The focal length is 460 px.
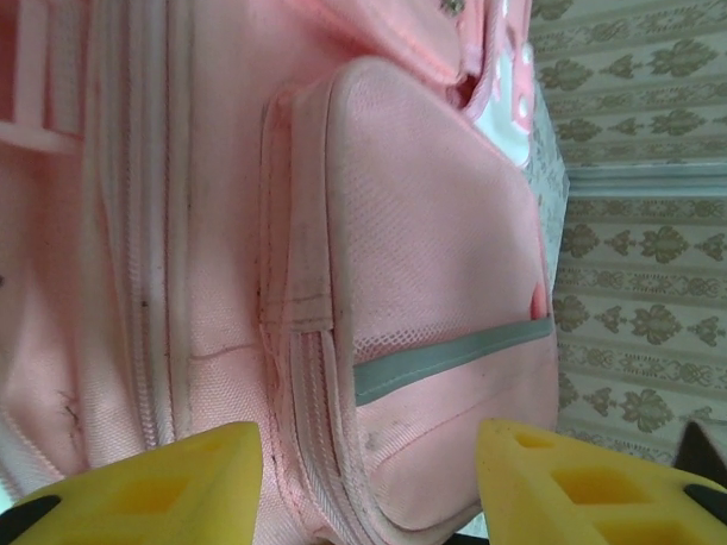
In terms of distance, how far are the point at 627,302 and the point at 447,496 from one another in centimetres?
77.3

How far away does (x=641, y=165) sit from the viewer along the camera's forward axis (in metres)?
0.798

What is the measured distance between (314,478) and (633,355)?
0.791 m

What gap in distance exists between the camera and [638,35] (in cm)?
54.6

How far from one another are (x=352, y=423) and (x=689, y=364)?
794mm

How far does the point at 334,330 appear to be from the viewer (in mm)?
111

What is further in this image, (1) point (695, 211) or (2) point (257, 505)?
(1) point (695, 211)

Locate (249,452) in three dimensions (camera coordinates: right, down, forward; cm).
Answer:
(-2.1, 3.3, 8.5)

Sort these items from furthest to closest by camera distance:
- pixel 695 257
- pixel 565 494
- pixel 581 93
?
pixel 695 257 > pixel 581 93 > pixel 565 494

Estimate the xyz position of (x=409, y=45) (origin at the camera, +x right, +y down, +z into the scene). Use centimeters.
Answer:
(1.6, -7.8, 15.9)

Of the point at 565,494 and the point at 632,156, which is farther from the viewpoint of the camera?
the point at 632,156

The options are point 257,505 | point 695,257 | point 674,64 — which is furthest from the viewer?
point 695,257

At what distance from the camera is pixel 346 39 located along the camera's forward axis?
150mm

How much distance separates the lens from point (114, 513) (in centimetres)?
6.2

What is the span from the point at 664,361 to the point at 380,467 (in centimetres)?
78.1

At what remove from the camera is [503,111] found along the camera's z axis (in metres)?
0.247

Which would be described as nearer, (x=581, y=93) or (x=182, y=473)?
(x=182, y=473)

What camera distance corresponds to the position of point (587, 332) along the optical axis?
2.647ft

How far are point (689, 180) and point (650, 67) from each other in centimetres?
28.2

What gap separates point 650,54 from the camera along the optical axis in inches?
22.35

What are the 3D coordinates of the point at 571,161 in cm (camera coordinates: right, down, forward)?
(38.1, -20.4, 84.5)

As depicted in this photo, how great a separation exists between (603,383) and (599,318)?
112 mm

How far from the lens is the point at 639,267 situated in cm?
79.6
